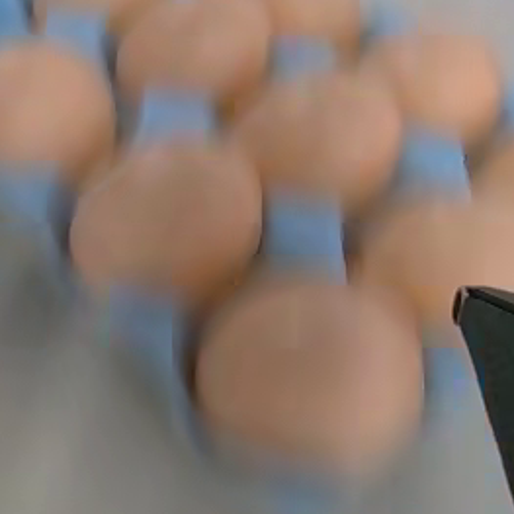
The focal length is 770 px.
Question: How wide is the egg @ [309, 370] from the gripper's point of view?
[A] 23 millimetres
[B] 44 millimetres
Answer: B

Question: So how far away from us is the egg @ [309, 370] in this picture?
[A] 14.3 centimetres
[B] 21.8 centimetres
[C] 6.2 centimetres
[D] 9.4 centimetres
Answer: A

